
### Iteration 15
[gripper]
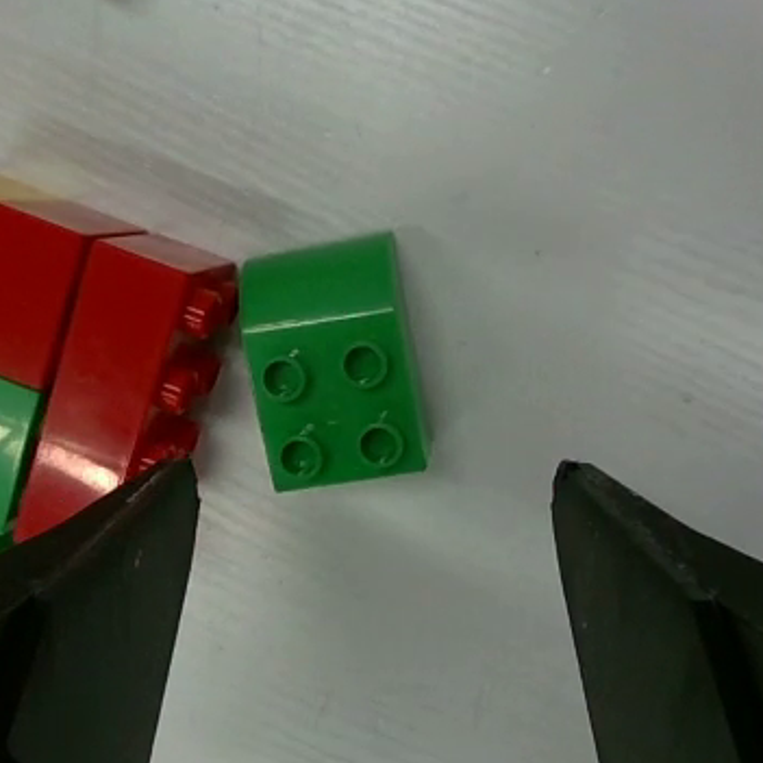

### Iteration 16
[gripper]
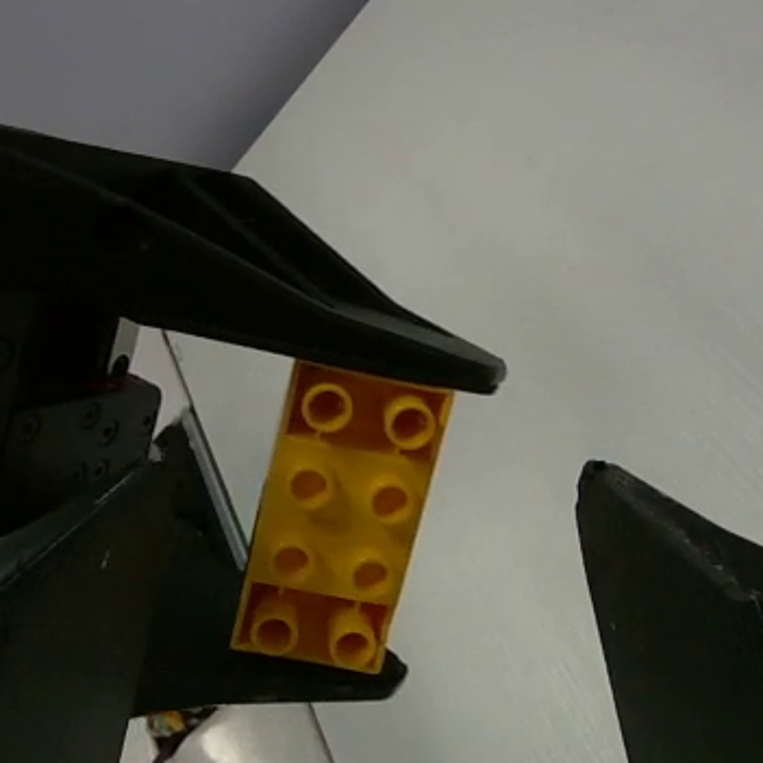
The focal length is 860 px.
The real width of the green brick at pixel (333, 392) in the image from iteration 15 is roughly 3.1 cm.
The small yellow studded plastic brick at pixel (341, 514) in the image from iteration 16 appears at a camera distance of 16.7 cm.
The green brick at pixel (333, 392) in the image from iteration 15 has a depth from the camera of 16.6 cm.
